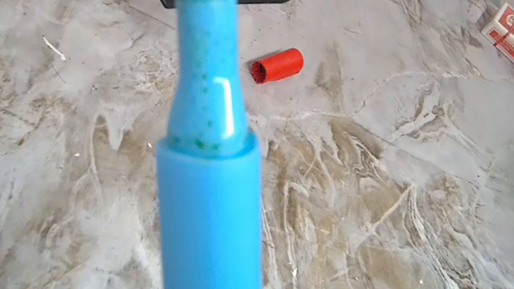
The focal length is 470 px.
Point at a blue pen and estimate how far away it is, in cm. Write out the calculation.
Position in the image: (211, 147)
Edges: (159, 211), (260, 207)
Span in the image = √((260 − 159)² + (211 − 207)²) = 101 px
True span ≈ 1.4 cm
Distance = focal length × true span ÷ span in the image = 470 × 1.4 ÷ 101 = 6.5 cm
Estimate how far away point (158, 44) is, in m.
0.309
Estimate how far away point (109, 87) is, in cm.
27.5
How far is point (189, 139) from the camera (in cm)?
6.1
